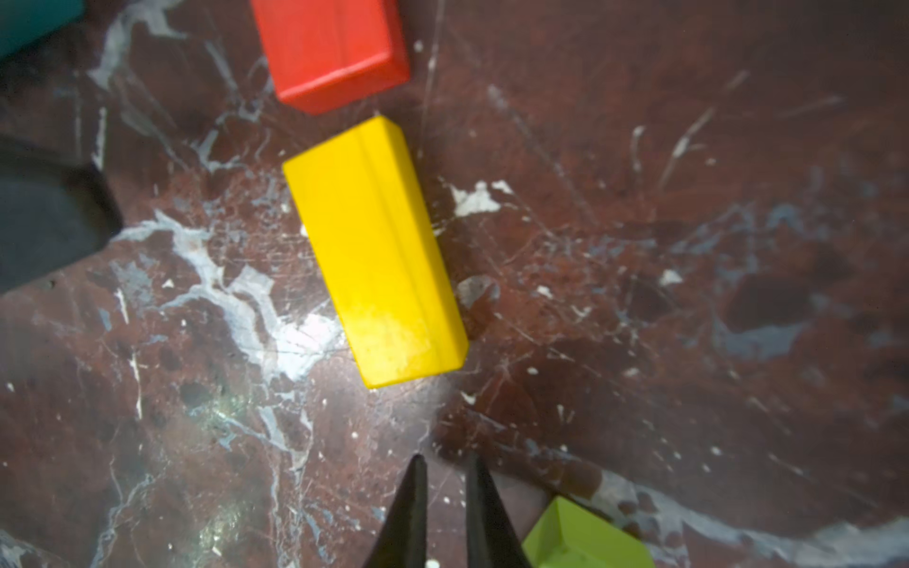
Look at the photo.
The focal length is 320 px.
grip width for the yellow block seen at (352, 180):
30 mm
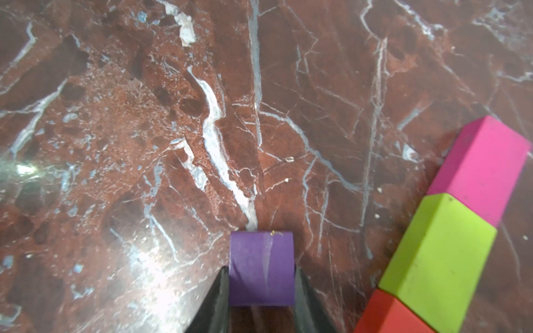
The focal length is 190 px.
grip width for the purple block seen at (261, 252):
30 mm
